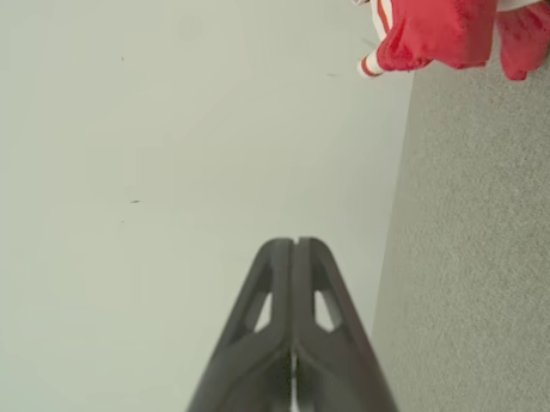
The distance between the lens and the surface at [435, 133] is 33.3 centimeters.
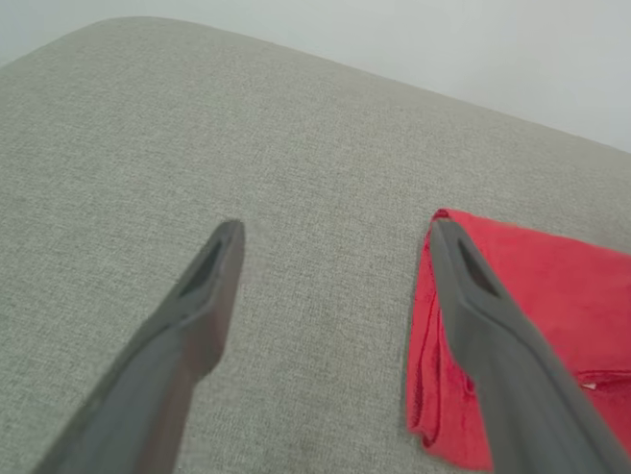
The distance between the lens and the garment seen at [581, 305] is 24.2 centimeters.
